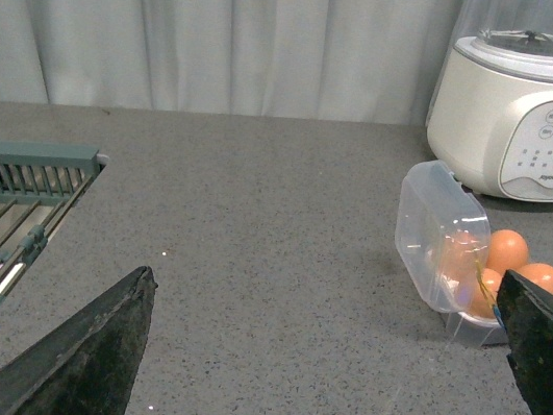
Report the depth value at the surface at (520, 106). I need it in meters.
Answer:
roughly 0.46 m
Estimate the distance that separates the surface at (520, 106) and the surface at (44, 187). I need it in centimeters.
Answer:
roughly 64 cm
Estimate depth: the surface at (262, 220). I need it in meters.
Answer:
roughly 0.48 m
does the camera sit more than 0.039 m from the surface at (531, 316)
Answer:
yes
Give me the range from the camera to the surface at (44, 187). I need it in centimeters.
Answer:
roughly 62 cm
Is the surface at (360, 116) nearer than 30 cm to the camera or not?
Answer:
no
